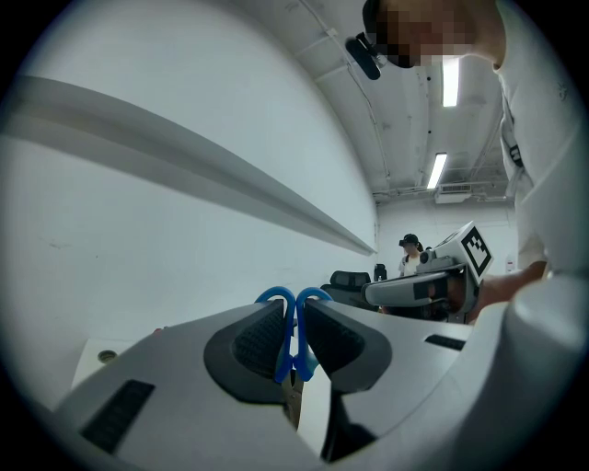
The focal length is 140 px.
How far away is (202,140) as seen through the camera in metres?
0.340

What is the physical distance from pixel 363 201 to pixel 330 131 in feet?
4.755

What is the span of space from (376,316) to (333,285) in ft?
3.902

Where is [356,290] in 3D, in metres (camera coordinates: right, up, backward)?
(0.514, -0.467, -1.049)

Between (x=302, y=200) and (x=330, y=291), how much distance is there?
822mm

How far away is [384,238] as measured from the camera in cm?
396.6

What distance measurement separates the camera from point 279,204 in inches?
31.76

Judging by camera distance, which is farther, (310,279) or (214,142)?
(310,279)

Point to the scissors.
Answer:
(293, 336)

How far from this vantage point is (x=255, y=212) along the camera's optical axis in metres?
0.671

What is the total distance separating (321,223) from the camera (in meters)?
1.221

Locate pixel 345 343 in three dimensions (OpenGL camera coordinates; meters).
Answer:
(0.029, -0.063, -0.064)

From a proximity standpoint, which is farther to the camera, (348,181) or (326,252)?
(348,181)

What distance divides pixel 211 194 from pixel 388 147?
9.873ft

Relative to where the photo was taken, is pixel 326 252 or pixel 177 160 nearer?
pixel 177 160

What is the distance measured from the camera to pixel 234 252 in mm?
579

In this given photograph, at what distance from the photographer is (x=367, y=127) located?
5.448 feet

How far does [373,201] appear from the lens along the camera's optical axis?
3584mm
